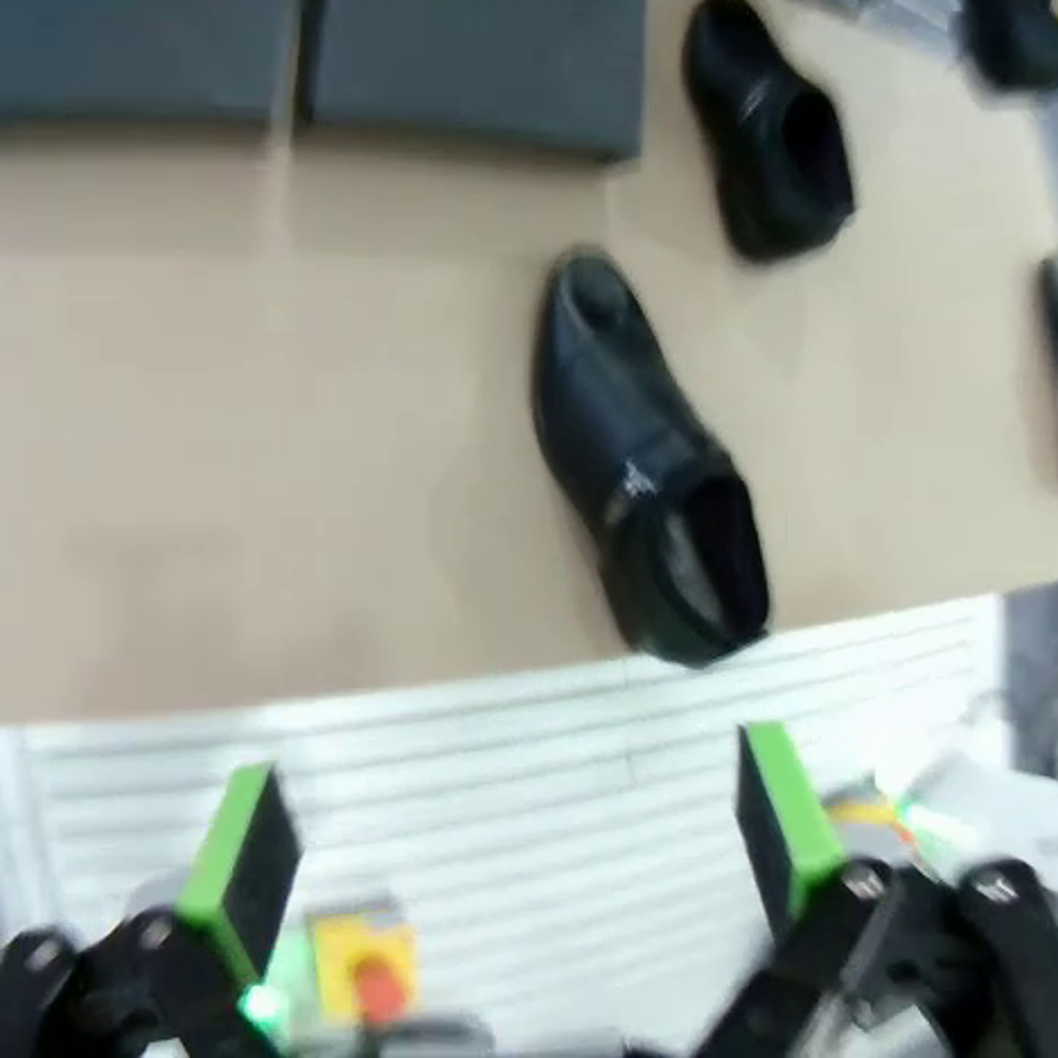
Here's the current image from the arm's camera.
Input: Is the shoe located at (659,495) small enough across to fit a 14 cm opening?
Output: yes
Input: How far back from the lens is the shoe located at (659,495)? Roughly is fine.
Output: That's 0.45 m.
